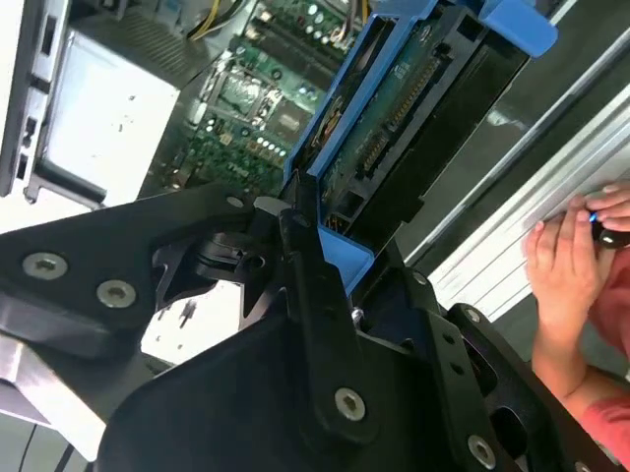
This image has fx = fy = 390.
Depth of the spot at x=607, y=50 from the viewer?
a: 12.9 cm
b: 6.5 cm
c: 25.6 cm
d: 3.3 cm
c: 25.6 cm
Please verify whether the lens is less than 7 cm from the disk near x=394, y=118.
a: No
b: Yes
a: No
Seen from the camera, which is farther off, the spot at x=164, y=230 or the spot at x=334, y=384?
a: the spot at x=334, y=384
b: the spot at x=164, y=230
b: the spot at x=164, y=230
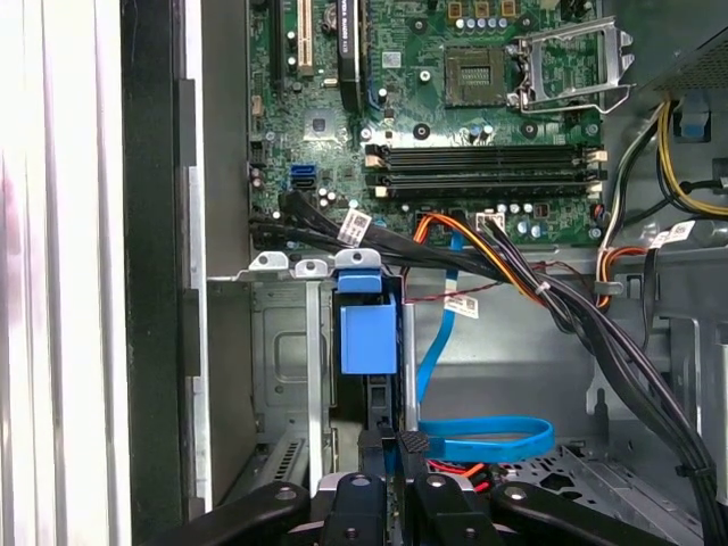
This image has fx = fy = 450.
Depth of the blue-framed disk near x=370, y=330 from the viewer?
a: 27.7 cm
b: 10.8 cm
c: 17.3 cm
c: 17.3 cm
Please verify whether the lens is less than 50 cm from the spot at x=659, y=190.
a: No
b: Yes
b: Yes
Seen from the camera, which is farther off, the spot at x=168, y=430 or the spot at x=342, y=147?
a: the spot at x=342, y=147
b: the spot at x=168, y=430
a: the spot at x=342, y=147
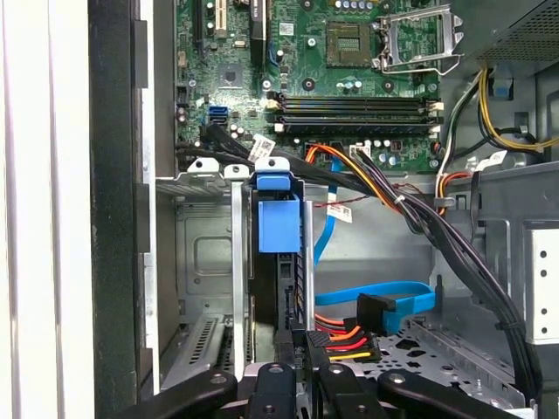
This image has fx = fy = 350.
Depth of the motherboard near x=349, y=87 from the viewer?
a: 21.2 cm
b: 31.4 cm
b: 31.4 cm
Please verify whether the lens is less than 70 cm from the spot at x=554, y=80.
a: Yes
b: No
a: Yes
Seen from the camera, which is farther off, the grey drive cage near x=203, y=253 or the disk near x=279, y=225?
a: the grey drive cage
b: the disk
a: the grey drive cage
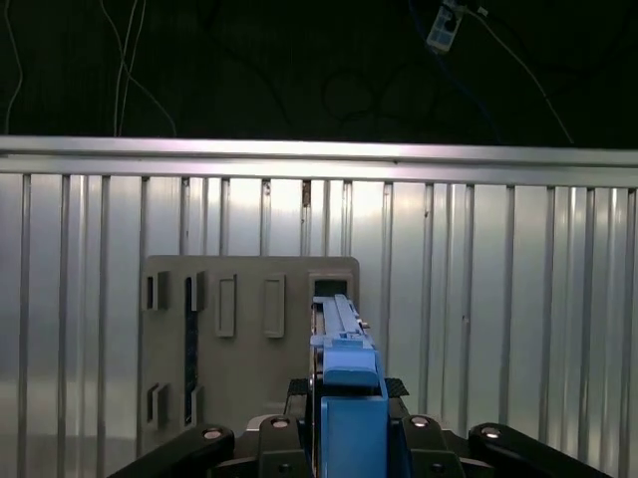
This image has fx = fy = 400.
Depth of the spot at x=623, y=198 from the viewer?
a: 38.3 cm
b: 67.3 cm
a: 38.3 cm
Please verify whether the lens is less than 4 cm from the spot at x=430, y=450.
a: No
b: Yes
a: No
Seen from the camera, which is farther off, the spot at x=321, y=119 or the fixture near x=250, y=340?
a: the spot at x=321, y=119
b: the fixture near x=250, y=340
a: the spot at x=321, y=119
